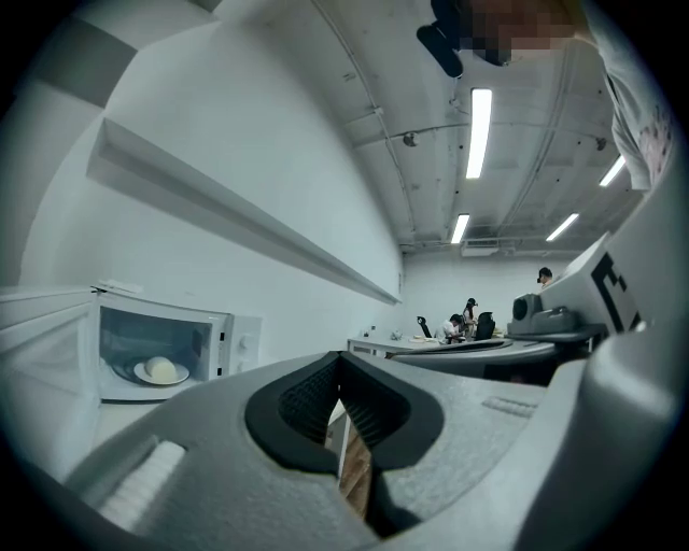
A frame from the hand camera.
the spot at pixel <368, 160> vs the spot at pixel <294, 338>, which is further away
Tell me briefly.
It's the spot at pixel <368, 160>.
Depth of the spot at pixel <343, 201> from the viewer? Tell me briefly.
The camera is 1.47 m from the spot at pixel <343, 201>.
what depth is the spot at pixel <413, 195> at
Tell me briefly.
Close to 2.75 m.
